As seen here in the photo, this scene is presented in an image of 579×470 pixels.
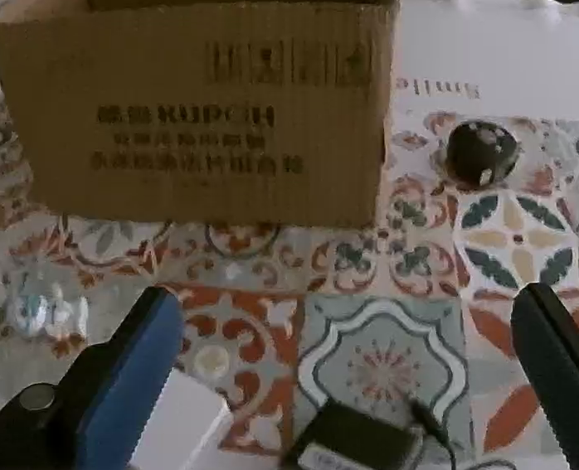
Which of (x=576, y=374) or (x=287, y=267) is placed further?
(x=287, y=267)

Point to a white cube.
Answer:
(179,438)

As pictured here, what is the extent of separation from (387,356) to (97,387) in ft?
0.70

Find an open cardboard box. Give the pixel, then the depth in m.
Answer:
[204,99], 0.260 m

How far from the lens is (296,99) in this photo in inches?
10.05

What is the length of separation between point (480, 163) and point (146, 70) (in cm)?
23.1

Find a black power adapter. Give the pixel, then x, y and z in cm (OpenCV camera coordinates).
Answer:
(350, 454), at (2.4, 9.6, 20.8)

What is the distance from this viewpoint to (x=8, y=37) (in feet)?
0.78

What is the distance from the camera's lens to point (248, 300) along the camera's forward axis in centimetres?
30.1

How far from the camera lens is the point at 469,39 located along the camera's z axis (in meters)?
0.50

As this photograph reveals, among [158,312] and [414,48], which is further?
[414,48]

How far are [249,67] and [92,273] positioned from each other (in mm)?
171

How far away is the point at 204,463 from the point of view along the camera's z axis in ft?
0.78

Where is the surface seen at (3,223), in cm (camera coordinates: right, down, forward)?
(-21.8, -0.1, 34.7)

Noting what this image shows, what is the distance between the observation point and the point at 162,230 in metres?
0.34

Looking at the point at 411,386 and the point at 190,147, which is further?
the point at 190,147

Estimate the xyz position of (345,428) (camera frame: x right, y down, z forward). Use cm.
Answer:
(2.3, 8.8, 21.7)

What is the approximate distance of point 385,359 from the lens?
27.0 cm

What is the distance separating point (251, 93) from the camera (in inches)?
9.99

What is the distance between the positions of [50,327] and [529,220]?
1.039ft
